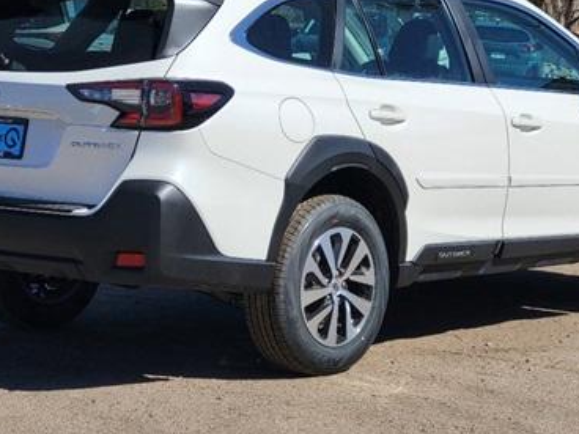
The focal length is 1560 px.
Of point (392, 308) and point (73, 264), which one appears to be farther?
point (392, 308)

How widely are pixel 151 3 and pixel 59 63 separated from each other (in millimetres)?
448

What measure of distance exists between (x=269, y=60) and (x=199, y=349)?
1588mm

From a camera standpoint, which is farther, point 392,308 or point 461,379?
point 392,308

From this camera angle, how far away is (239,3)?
6.46m

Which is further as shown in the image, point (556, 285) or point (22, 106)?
point (556, 285)

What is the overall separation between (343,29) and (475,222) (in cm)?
114

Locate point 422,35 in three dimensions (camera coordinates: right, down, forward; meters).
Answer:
(0.62, -0.85, 7.28)

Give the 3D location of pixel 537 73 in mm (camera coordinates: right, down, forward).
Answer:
(1241, -721, 7812)

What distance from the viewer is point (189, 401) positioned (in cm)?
629

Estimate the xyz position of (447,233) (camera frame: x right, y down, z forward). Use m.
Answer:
(0.72, 0.08, 7.17)

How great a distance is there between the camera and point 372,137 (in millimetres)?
6724

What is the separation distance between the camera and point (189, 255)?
6.08 m

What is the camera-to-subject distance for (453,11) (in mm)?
7452

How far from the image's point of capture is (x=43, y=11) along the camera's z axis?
262 inches

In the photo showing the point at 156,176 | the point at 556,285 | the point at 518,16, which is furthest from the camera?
the point at 556,285

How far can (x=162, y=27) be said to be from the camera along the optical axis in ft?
20.4

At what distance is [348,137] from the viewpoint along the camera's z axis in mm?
6591

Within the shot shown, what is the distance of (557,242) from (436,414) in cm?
192

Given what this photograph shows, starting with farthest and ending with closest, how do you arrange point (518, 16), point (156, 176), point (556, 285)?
point (556, 285), point (518, 16), point (156, 176)

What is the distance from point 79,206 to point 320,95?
1.15 metres

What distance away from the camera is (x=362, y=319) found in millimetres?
6806

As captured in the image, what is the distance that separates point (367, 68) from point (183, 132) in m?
1.19
